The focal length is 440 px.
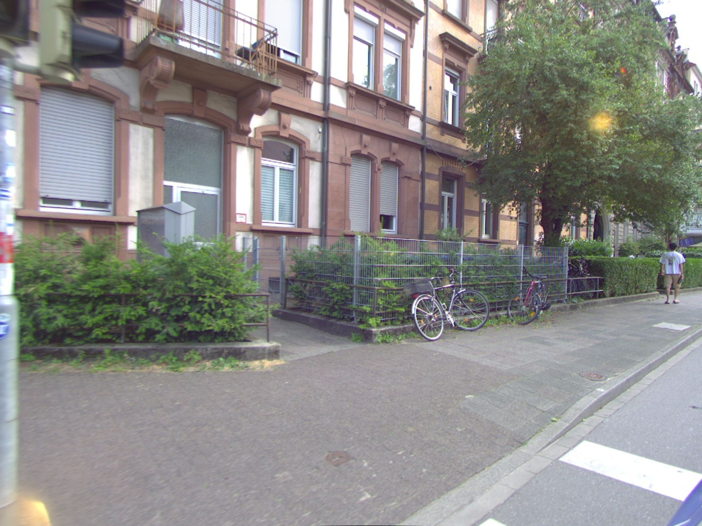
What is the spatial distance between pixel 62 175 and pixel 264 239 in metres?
3.89

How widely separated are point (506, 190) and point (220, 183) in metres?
6.86

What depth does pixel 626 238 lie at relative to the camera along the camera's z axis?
2874 centimetres

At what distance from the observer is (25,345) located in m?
5.04

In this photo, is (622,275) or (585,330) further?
(622,275)

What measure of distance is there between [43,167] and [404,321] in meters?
6.46

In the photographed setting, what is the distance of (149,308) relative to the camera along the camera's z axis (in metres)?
5.40

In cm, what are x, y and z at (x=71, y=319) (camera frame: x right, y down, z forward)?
(-318, 62, 511)

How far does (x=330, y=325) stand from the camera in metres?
7.08

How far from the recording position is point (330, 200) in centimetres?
1112

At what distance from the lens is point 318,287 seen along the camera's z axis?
7.93 meters

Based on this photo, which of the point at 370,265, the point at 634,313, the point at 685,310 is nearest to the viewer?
the point at 370,265

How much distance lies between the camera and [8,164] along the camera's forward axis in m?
7.06

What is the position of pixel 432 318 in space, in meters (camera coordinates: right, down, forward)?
(1.25, 0.81, 6.62)

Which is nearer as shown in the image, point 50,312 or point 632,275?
point 50,312

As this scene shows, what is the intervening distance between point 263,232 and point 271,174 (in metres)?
1.43

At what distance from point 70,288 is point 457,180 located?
12.9 metres

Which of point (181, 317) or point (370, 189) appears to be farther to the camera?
point (370, 189)

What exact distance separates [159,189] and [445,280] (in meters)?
5.66

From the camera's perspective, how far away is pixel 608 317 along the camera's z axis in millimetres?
9013

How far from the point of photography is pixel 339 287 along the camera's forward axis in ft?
23.5

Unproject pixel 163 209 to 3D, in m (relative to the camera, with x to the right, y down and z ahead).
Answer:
(-2.78, -0.76, 6.61)

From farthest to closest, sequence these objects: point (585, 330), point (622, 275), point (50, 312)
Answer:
1. point (622, 275)
2. point (585, 330)
3. point (50, 312)
